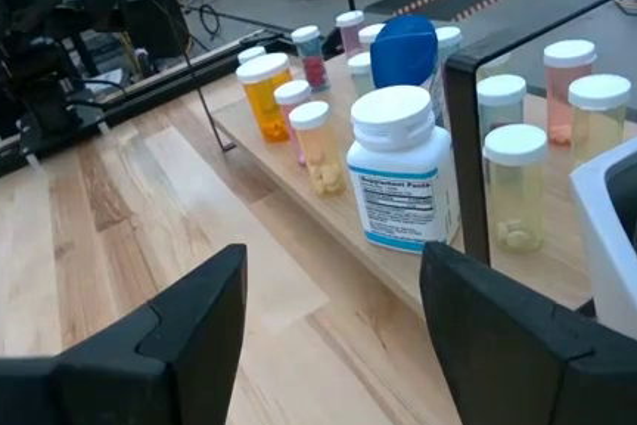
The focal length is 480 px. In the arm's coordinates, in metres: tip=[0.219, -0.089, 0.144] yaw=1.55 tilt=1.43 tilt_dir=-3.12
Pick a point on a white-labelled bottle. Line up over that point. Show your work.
White-labelled bottle: at (398, 167)
Spot straight below the gripper: below the picture
Offset right in the picture ≈ 0.030 m
Offset up in the picture ≈ 0.119 m
Picture right, in the arm's axes = (cos(yaw), sin(yaw)) = (cos(1.55), sin(1.55)) = (0.021, 1.000)
Picture up, in the arm's axes = (-sin(yaw), cos(yaw)) = (-1.000, 0.021)
Move = offset right · picture right + offset up · picture up = 0.030 · (0.021, 1.000) + 0.119 · (-1.000, 0.021) = (-0.118, 0.032) m
Target = tip + move = (0.219, -0.089) + (-0.118, 0.032) = (0.101, -0.057) m
Distance to move = √((-0.118)² + 0.032²) = 0.122 m
Already lined up (within 0.02 m)? 0.122 ≥ 0.02, so no
